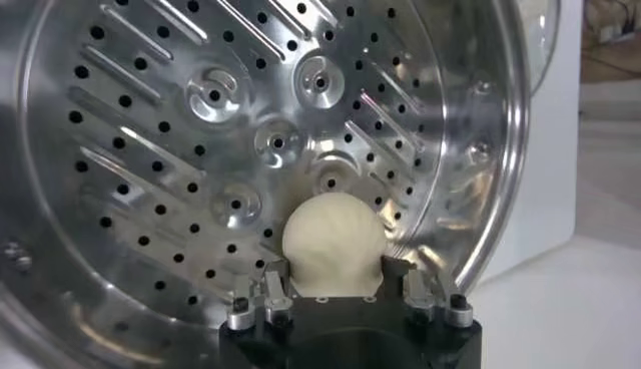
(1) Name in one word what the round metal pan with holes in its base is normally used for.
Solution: Steaming
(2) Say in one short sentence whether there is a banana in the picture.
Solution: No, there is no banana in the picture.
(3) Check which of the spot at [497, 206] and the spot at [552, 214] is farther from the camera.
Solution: the spot at [552, 214]
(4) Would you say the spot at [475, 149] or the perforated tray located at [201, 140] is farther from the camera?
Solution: the spot at [475, 149]
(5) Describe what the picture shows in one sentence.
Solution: A black gripper is at a pale, round, bun-like item over a shiny round metal pan with many holes in its base.
